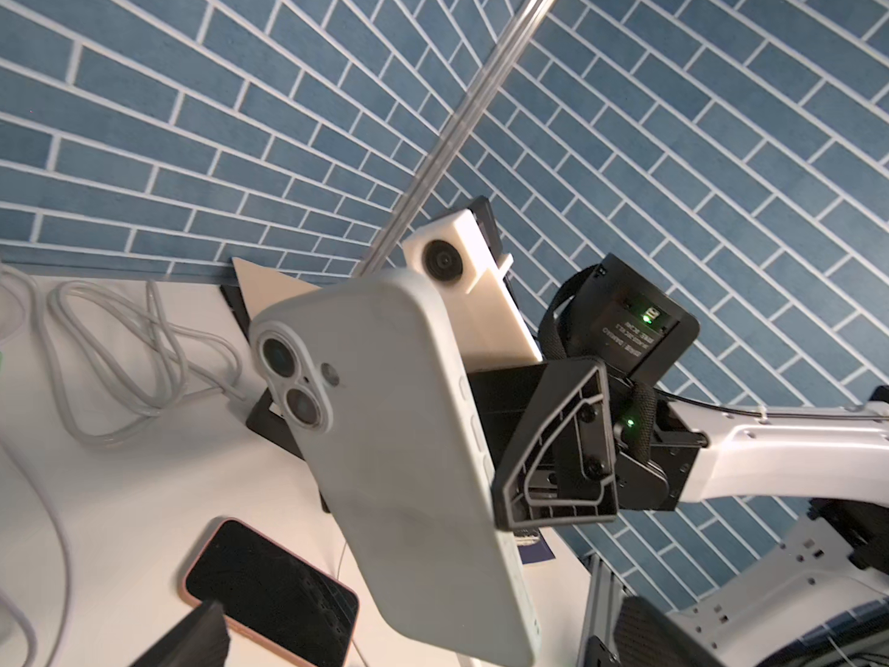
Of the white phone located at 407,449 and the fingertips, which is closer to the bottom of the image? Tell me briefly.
The fingertips are closer to the bottom edge than the white phone located at 407,449.
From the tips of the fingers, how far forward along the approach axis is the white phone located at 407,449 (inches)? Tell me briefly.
Looks like 1.3 inches.
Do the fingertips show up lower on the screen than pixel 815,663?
No.
